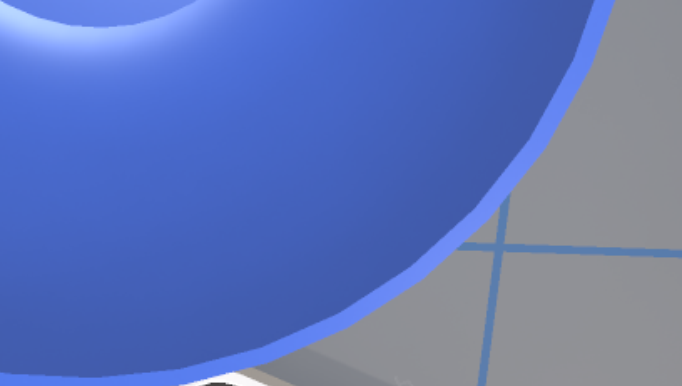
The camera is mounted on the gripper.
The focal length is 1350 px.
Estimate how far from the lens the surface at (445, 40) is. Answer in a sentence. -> Relative to the camera, the surface at (445, 40) sits at a depth of 0.226 m.
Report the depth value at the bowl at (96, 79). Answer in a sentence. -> The bowl at (96, 79) has a depth from the camera of 0.245 m.
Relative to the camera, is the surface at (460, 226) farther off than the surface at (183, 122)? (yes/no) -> no
